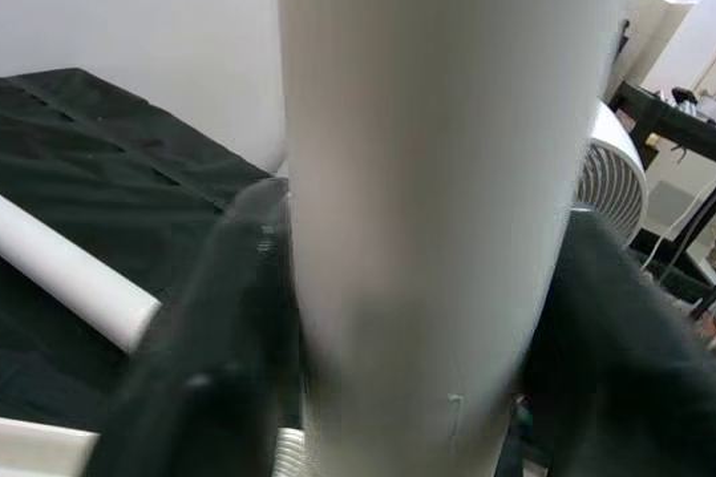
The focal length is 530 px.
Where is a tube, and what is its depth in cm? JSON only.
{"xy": [118, 308], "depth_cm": 32.2}
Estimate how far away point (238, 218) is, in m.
0.070
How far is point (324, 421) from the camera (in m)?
0.072
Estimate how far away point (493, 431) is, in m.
0.069
